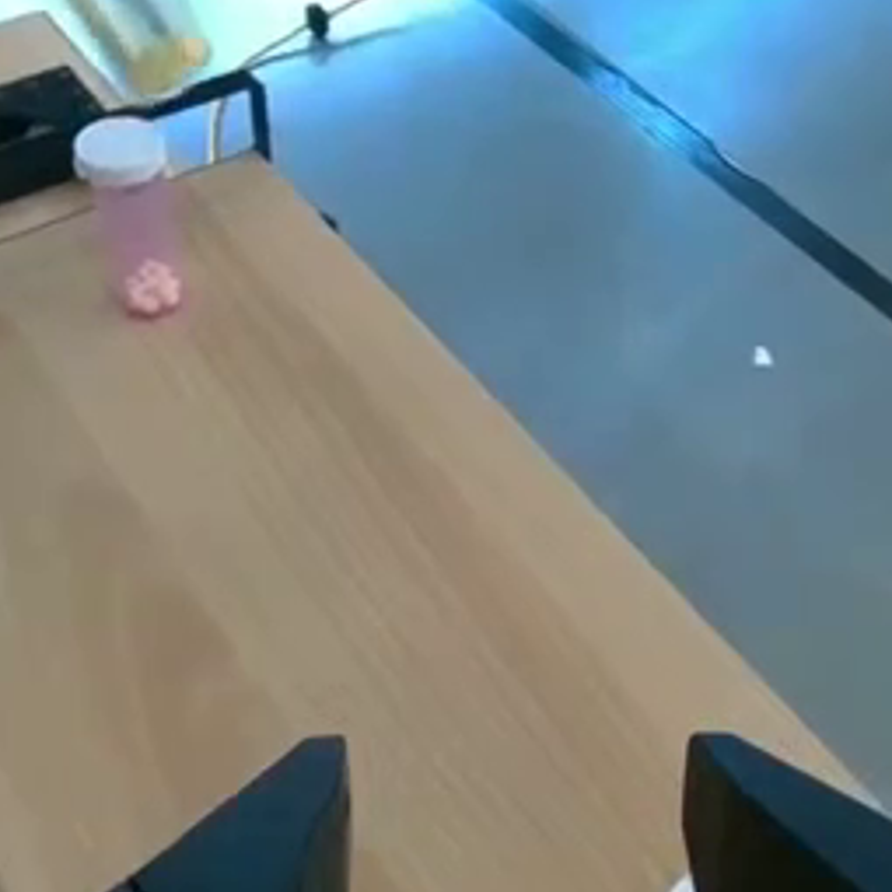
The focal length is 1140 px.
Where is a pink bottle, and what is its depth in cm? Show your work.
Position in the image: (120, 145)
Edges: (110, 121), (166, 312)
Span in the image = √((166 − 110)² + (312 − 121)²) = 199 px
Physical span ≈ 6.4 cm
Distance from the camera = focal length × physical span / span in the image = 1140 × 6.4 / 199 = 36.7 cm
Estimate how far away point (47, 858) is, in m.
0.275
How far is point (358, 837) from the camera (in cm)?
28.1
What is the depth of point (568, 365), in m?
1.748
